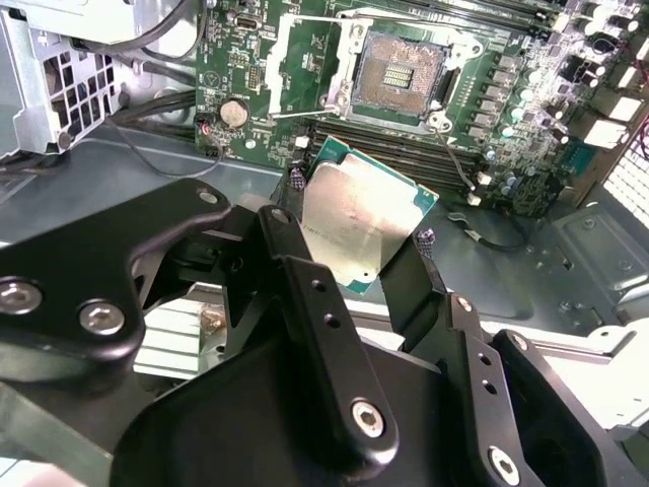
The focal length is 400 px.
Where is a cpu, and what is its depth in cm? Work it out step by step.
Pixel: (351, 215)
Opposite edges: (303, 191), (400, 246)
Size in pixels = sqrt((400 - 303)^2 + (246 - 191)^2) = 112 px
Real size: about 4.2 cm
Depth = focal length * real size / size in pixels = 400 * 4.2 / 112 = 15.0 cm
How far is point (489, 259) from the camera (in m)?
0.299
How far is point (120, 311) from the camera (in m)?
0.066
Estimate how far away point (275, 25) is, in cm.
27.0
